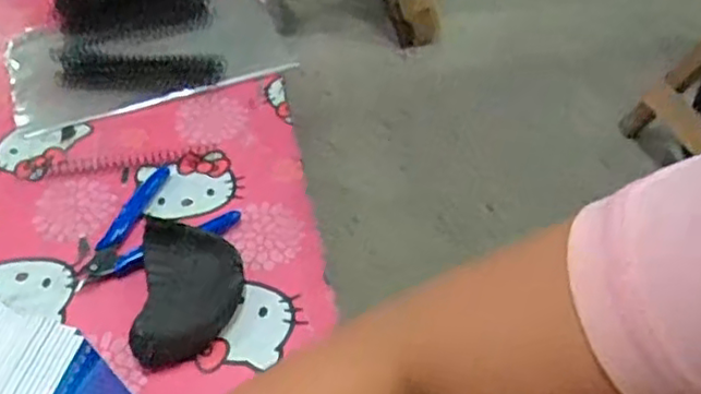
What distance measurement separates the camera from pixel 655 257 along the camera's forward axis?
0.240 meters

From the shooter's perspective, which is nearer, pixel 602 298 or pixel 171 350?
pixel 602 298

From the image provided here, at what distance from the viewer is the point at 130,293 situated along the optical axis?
464 millimetres

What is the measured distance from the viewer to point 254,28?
2.423 ft

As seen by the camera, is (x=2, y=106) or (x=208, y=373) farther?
(x=2, y=106)

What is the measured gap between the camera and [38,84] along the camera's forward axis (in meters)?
0.647

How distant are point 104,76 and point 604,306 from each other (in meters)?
0.532

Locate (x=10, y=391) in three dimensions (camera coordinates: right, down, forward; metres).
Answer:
(-0.169, 0.096, 0.336)

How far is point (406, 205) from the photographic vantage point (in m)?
1.704

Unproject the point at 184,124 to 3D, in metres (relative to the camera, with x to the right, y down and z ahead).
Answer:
(-0.146, -0.063, 0.618)

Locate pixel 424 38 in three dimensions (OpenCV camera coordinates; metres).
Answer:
(0.232, -0.502, 2.328)

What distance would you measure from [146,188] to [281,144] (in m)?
0.117

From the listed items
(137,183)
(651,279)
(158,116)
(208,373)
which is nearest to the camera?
(651,279)

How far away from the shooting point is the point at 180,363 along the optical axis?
0.435m

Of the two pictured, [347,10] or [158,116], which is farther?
[347,10]

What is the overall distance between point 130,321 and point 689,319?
1.110 feet

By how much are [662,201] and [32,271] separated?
41.4cm

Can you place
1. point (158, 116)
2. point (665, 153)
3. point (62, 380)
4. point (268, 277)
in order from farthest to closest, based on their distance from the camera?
point (665, 153)
point (158, 116)
point (268, 277)
point (62, 380)

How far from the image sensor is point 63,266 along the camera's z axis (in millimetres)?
492

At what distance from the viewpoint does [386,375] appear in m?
0.275

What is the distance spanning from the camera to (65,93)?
648 millimetres

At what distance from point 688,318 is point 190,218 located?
0.377m

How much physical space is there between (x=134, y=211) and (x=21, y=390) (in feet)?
0.733
